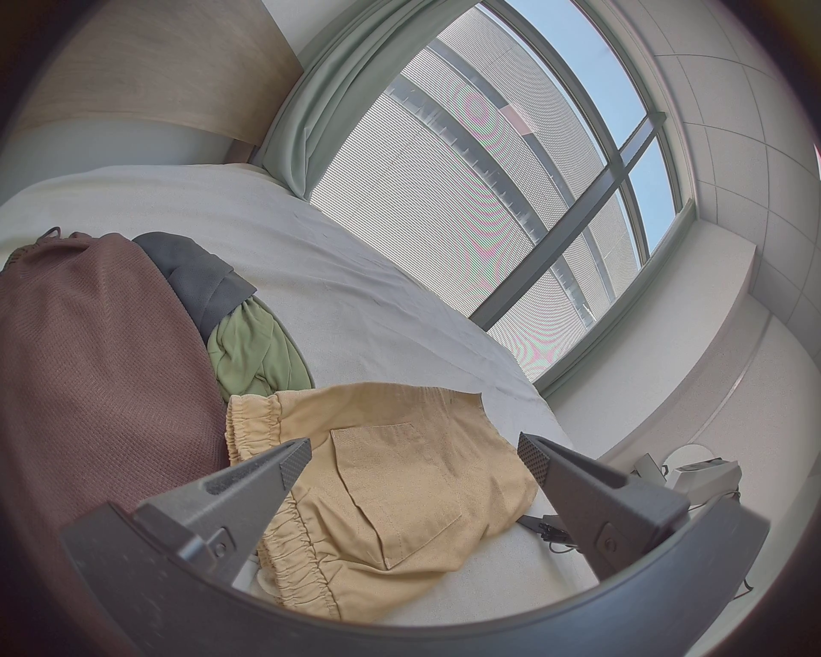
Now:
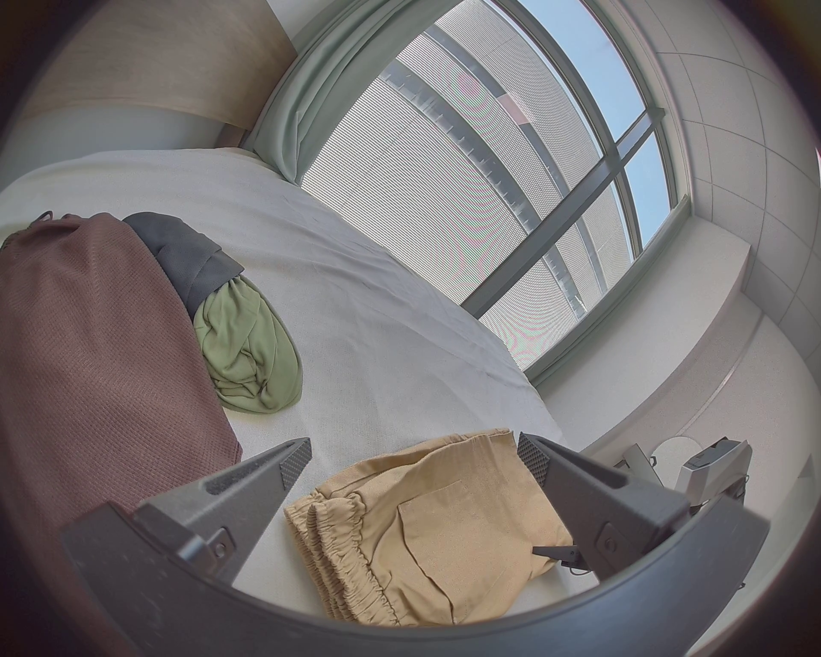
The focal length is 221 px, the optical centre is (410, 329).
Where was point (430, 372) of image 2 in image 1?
hidden
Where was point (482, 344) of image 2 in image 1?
[491, 357]
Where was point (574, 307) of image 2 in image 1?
[582, 316]
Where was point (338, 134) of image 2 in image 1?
[346, 149]
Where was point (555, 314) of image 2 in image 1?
[564, 323]
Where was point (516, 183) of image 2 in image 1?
[522, 194]
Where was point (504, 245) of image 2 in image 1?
[512, 256]
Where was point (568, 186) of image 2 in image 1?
[573, 195]
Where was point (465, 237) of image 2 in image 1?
[472, 249]
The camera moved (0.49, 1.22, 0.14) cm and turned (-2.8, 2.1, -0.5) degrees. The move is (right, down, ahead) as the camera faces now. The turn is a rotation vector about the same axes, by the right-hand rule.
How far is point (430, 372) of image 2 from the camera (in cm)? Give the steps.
Match in image 1: hidden, so can't triangulate
Estimated depth ~ 44.5 cm
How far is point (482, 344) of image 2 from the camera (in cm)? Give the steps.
Match in image 1: (491, 357)
Lens distortion: small
Without the rotation = (491, 357) rotated by (2.8, -2.1, 0.5) degrees = (481, 346)
Parallax in y = 346 - 344 = 2 px, too small to triangulate
Estimated depth ~ 100.8 cm
